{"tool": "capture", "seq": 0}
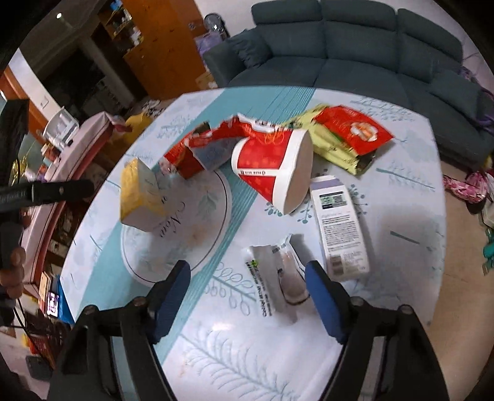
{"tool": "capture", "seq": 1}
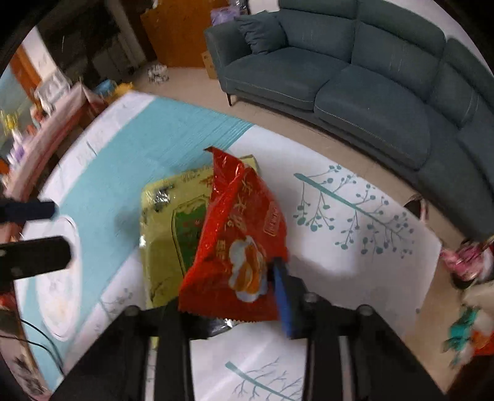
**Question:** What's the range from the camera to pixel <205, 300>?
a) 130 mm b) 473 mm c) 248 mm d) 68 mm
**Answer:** d)

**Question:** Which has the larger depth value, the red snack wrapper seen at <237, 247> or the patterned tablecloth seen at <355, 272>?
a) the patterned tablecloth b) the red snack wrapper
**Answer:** a)

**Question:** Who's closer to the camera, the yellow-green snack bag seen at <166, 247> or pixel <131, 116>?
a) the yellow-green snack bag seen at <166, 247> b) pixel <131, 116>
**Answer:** a)

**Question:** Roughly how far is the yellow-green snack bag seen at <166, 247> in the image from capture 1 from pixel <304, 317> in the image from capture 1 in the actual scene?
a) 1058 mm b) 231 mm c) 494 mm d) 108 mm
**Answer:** d)

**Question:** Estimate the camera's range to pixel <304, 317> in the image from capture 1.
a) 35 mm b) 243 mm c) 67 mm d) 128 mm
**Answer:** c)

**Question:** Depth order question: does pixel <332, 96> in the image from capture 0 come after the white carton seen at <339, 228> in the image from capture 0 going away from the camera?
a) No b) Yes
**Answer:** b)

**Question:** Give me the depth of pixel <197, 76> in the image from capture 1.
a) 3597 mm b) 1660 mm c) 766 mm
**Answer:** b)

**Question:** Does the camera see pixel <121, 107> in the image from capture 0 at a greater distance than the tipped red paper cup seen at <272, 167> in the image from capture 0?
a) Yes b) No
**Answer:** a)

